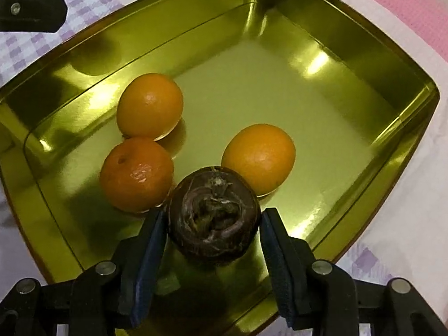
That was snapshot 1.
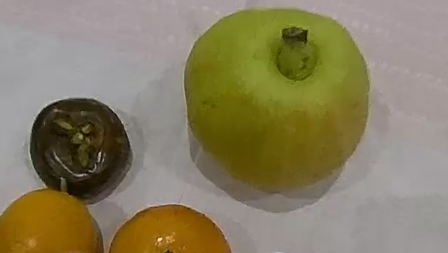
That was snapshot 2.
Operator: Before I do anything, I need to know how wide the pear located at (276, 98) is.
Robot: 5.8 cm
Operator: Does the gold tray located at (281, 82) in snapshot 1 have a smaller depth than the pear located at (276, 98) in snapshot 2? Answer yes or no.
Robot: no
